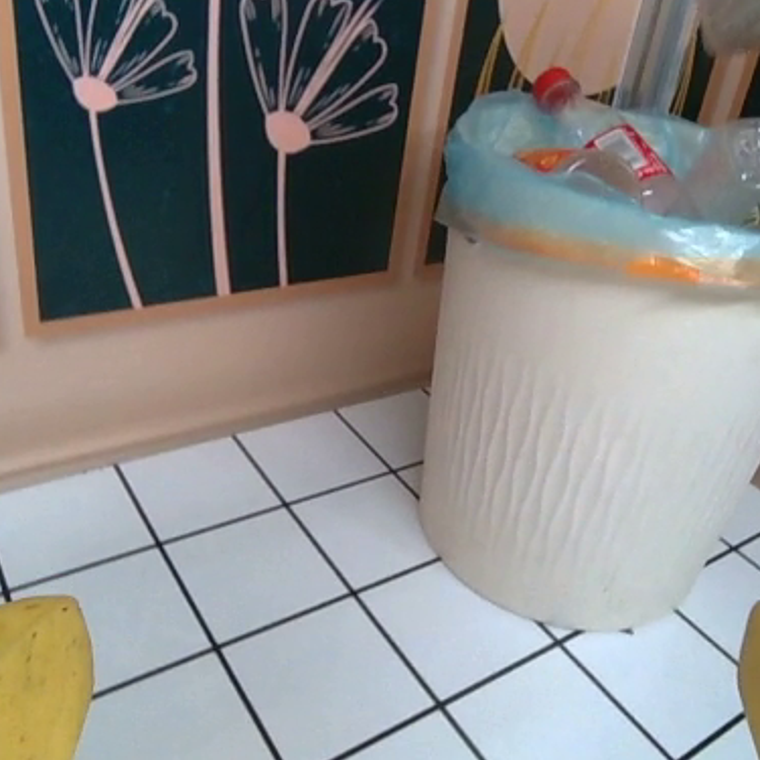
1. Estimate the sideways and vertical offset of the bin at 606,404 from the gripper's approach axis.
10.8 centimeters right, 15.2 centimeters down.
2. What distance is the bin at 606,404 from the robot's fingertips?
36.4 centimeters.
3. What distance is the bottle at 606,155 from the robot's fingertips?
39.3 centimeters.
